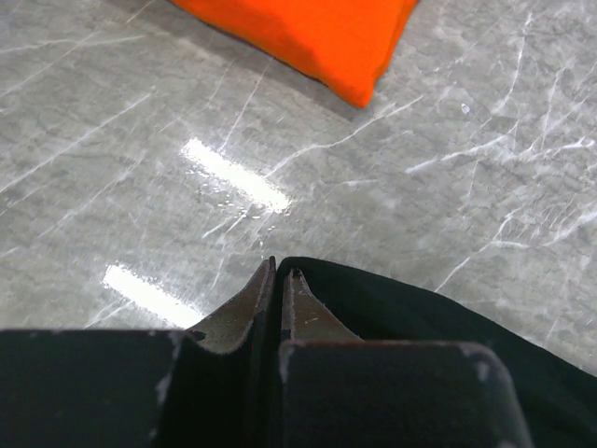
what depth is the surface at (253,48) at Roughly 25.3 cm.
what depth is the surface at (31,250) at Roughly 23.4 cm.
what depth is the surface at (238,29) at Roughly 21.3 cm.
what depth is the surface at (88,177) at Roughly 23.9 cm.
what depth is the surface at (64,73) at Roughly 23.9 cm.
